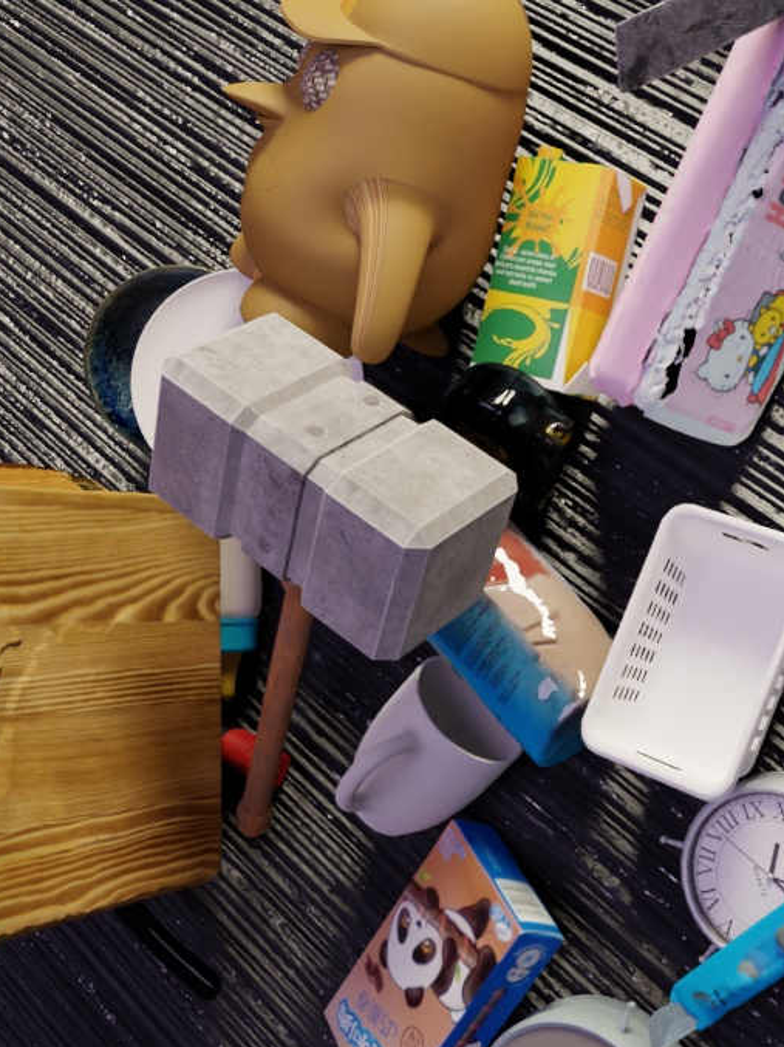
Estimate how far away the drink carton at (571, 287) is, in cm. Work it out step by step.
Edge pixels: (599, 164), (543, 387)
Real size ≈ 12.2 cm
Size in pixels = √((599 − 543)² + (387 − 164)²) = 230 px
Focal length ≈ 1420 px
Distance from the camera = focal length × real size / size in pixels = 1420 × 12.2 / 230 = 75.3 cm
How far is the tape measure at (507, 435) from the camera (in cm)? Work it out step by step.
Edge pixels: (452, 381), (545, 498)
Real size ≈ 7.8 cm
Size in pixels = √((545 − 452)² + (498 − 381)²) = 149 px
Distance from the camera = focal length × real size / size in pixels = 1420 × 7.8 / 149 = 74.3 cm
